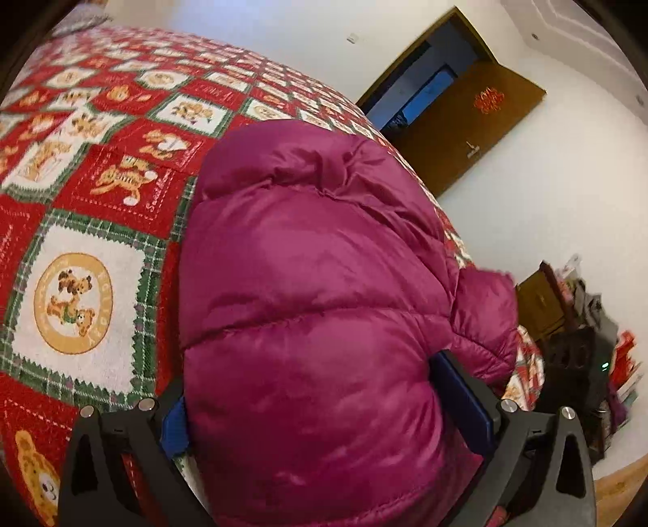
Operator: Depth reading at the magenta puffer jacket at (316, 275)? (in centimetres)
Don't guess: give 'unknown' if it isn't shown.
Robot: 8.2 cm
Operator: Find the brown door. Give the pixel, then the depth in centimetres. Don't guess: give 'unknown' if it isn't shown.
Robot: (465, 117), 172.3 cm
